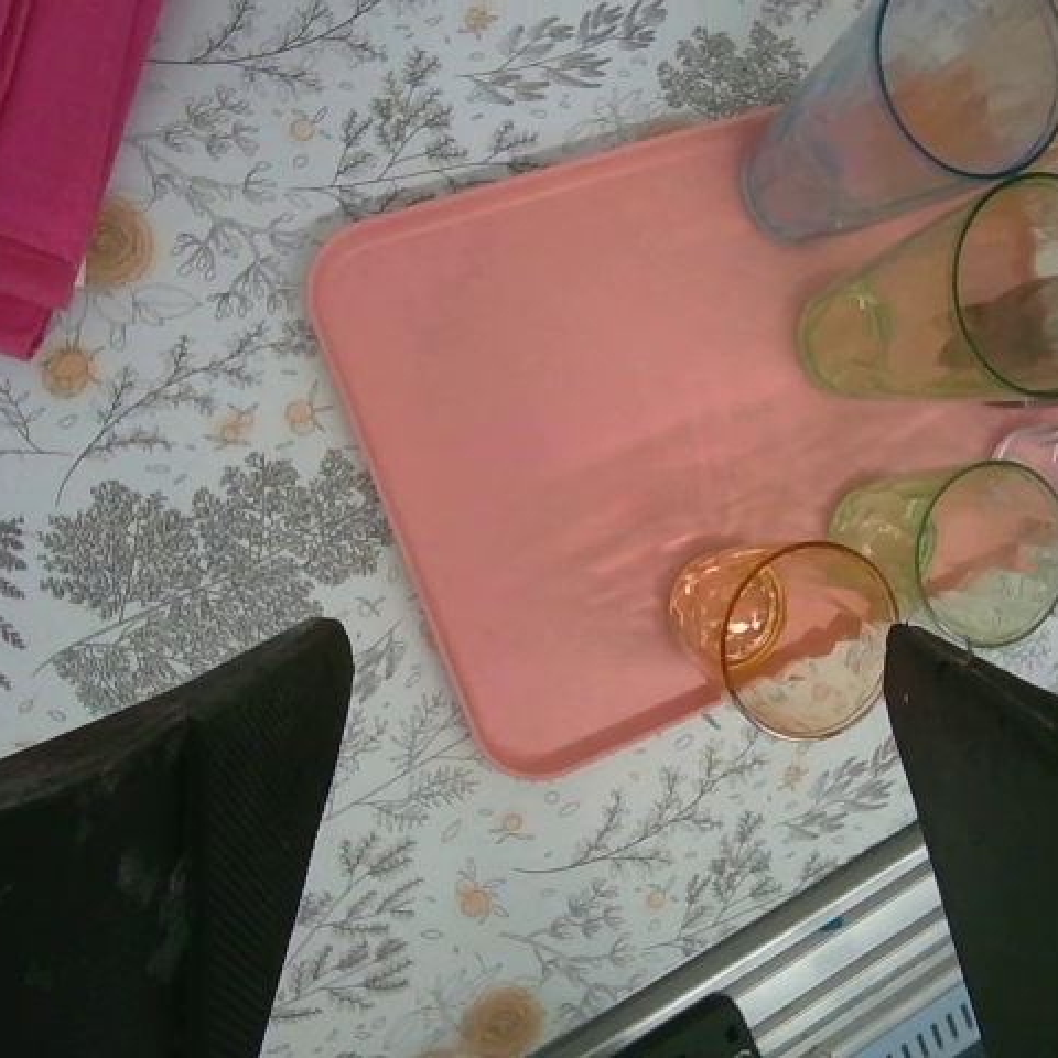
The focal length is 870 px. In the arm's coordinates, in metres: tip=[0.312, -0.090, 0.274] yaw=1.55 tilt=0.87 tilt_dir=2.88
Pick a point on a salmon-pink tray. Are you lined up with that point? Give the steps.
Salmon-pink tray: at (583, 402)
Spot straight below the gripper: (466, 555)
Gap right in the image ≈ 0.057 m
Gap up in the image ≈ 0.072 m
Image right, in the arm's axes = (cos(yaw), sin(yaw)) = (cos(1.55), sin(1.55)) = (0.021, 1.000)
Image up, in the arm's axes = (-sin(yaw), cos(yaw)) = (-1.000, 0.021)
Move = gap right * image right + gap up * image up = 0.057 * (0.021, 1.000) + 0.072 * (-1.000, 0.021) = (-0.071, 0.059) m
Target = tip + move = (0.312, -0.090) + (-0.071, 0.059) = (0.241, -0.031) m
Distance to move = sqrt((-0.071)^2 + 0.059^2) = 0.092 m
Lined up (within 0.02 m)? 0.092 >= 0.02, so no
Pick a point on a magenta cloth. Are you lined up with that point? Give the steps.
Magenta cloth: at (5, 210)
Spot straight below the gripper: (466, 555)
Gap right in the image ≈ -0.172 m
Gap up in the image ≈ 0.131 m
Image right, in the arm's axes = (cos(yaw), sin(yaw)) = (cos(1.55), sin(1.55)) = (0.021, 1.000)
Image up, in the arm's axes = (-sin(yaw), cos(yaw)) = (-1.000, 0.021)
Move = gap right * image right + gap up * image up = -0.172 * (0.021, 1.000) + 0.131 * (-1.000, 0.021) = (-0.135, -0.169) m
Target = tip + move = (0.312, -0.090) + (-0.135, -0.169) = (0.177, -0.259) m
Distance to move = sqrt((-0.135)^2 + (-0.169)^2) = 0.216 m
Lined up (within 0.02 m)? 0.216 >= 0.02, so no
